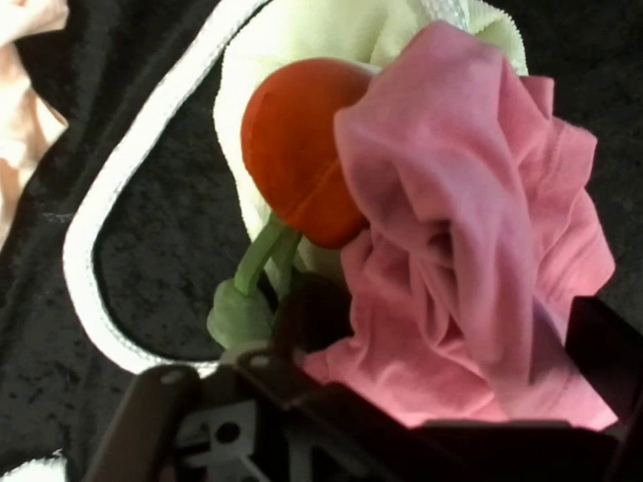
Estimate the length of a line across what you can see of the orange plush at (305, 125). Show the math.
Actual size ≈ 6.5 cm
Edges: (302, 233), (307, 59)
Apparent size = √((307 − 302)² + (233 − 59)²) = 174 px
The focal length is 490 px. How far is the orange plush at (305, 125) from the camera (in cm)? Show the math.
Distance = focal length × actual size / apparent size = 490 × 6.5 / 174 = 18.3 cm
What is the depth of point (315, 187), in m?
0.182
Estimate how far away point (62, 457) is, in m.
0.292
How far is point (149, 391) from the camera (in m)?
0.102
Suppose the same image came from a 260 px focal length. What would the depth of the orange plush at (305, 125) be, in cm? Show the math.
Distance = focal length × actual size / apparent size = 260 × 6.5 / 174 = 9.7 cm
